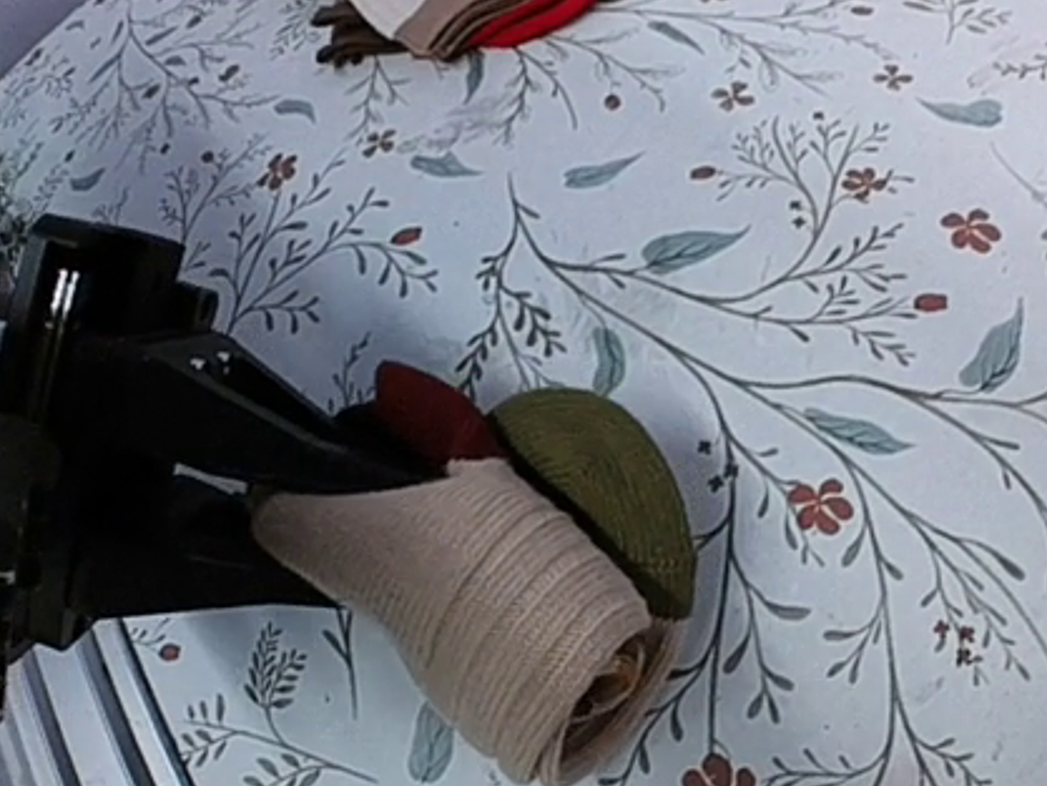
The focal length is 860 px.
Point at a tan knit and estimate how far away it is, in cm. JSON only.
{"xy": [503, 606], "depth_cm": 16.2}
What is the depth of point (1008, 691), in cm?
17.6
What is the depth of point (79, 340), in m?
0.151
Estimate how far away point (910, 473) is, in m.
0.202
